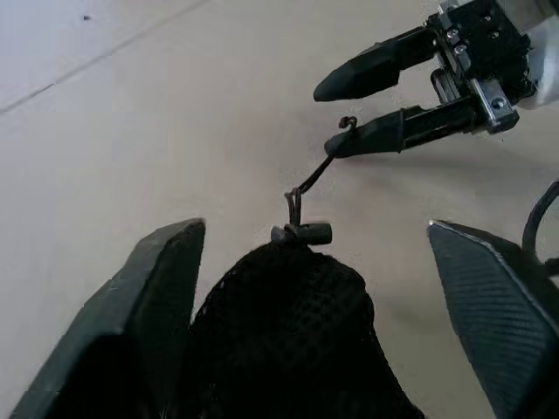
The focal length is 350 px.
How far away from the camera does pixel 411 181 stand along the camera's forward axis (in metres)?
0.204

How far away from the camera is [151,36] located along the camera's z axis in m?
0.250

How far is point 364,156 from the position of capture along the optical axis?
0.211 m

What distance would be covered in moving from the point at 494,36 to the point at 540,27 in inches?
0.84

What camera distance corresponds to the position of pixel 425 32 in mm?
189

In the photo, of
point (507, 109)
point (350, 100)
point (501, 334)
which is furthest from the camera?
point (350, 100)

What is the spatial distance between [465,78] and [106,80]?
0.677 feet

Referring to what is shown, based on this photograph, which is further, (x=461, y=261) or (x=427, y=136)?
(x=427, y=136)

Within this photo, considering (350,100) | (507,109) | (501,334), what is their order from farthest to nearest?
(350,100), (507,109), (501,334)

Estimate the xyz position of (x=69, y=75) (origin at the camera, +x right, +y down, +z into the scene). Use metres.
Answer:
(-0.130, -0.083, 0.209)

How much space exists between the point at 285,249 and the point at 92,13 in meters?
0.264

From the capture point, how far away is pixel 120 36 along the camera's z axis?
244 millimetres

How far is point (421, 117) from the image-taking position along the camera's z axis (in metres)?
0.176

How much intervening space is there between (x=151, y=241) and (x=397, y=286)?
4.01 inches

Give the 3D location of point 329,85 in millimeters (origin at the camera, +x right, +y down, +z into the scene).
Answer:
(29, -73, 199)

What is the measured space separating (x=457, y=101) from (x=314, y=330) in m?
0.148

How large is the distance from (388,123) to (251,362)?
14.5 cm

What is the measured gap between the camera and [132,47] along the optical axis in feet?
0.781

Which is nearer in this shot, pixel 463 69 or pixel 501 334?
pixel 501 334

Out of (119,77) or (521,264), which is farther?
(119,77)

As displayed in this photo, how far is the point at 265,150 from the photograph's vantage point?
0.653 feet

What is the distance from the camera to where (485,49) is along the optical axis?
16.4 cm

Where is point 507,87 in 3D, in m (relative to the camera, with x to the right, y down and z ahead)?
(0.115, -0.063, 0.173)
